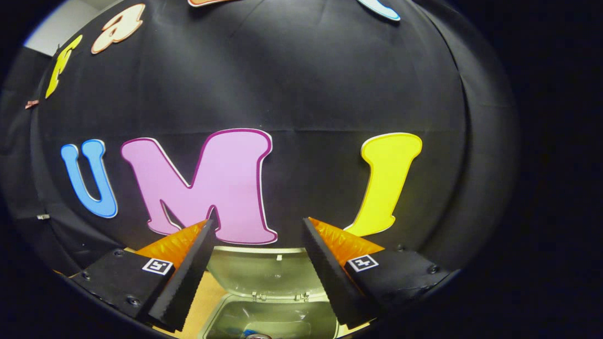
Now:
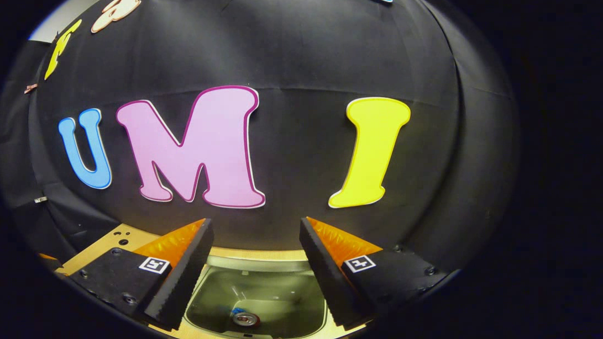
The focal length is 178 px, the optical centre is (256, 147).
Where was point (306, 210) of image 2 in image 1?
hidden
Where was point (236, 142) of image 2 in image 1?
[249, 185]
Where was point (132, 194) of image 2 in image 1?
[139, 226]
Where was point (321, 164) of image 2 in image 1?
[334, 203]
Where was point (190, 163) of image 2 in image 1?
[201, 204]
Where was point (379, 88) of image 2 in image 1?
[392, 121]
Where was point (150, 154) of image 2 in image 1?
[157, 193]
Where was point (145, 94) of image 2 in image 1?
[151, 130]
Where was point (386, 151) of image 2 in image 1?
[397, 184]
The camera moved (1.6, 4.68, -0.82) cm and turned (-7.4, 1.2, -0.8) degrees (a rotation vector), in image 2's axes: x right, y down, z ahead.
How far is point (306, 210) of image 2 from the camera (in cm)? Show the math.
Same point in image 1: hidden, so can't triangulate
Depth by eye ≈ 38.9 cm
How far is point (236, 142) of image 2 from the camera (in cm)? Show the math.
Same point in image 1: (249, 185)
Lens distortion: too large to triangulate
Depth by eye ≈ 33.2 cm
